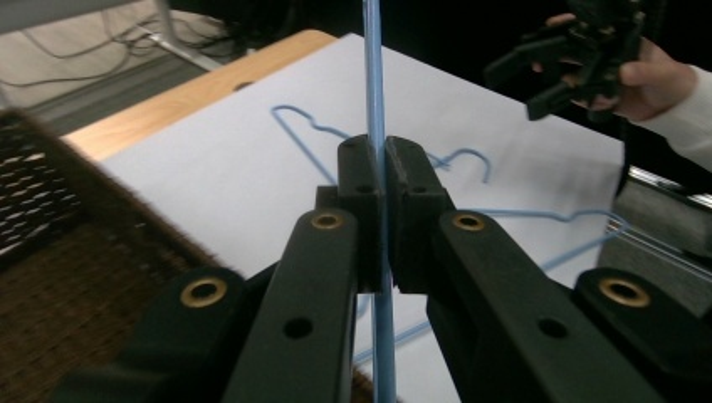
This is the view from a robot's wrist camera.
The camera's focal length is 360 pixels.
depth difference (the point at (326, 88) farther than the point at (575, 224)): 0.140 metres
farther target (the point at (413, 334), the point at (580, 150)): the point at (580, 150)
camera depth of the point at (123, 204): 0.234 metres
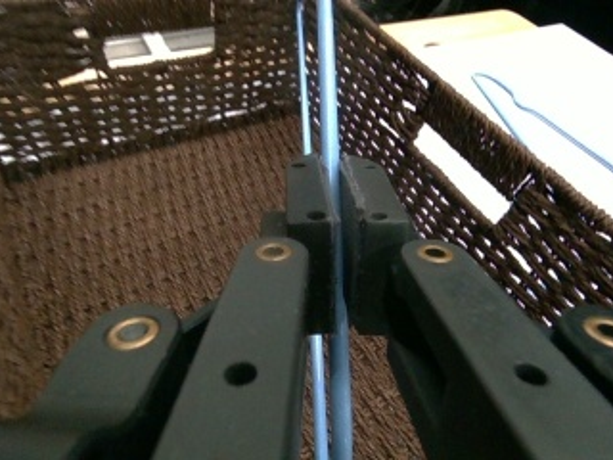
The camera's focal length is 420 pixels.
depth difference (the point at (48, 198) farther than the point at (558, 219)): 0.073 metres
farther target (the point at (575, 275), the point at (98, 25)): the point at (98, 25)
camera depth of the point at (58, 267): 0.252 metres
